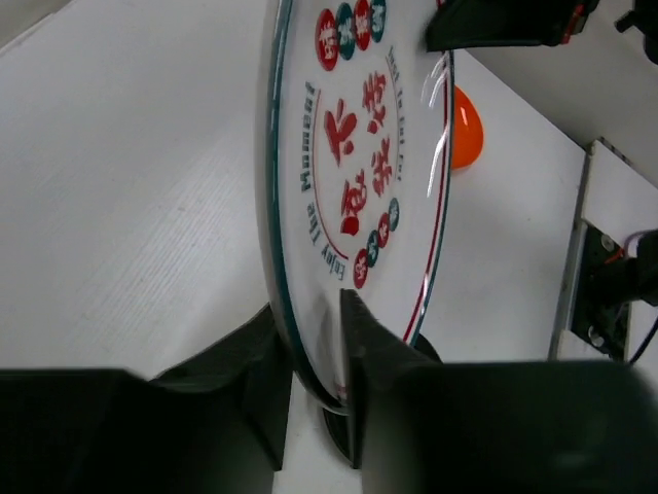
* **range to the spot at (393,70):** 19 centimeters
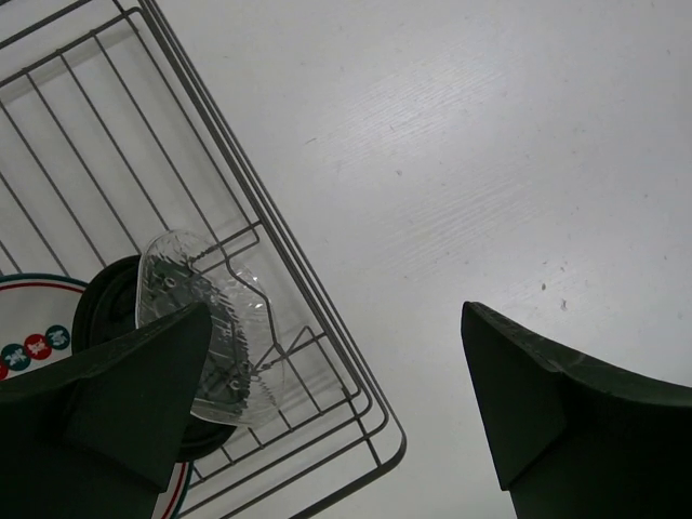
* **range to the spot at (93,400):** 8 centimeters
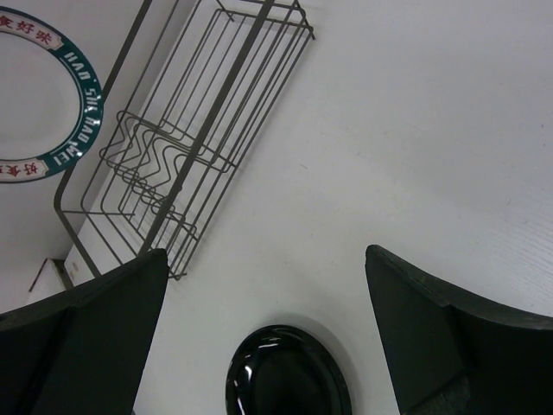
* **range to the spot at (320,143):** 39 centimeters
